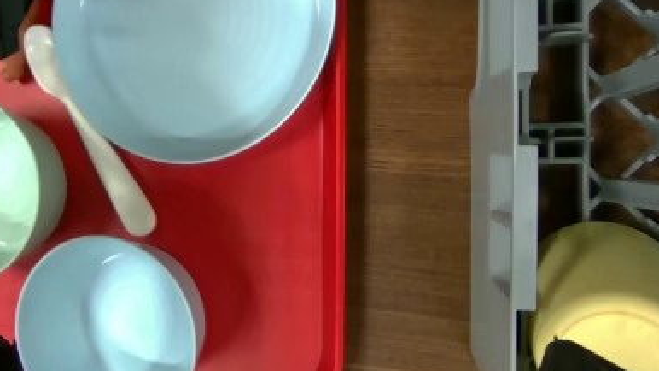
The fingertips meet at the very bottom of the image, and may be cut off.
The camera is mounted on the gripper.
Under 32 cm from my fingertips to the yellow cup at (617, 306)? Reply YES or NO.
YES.

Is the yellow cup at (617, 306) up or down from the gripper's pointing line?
Down.

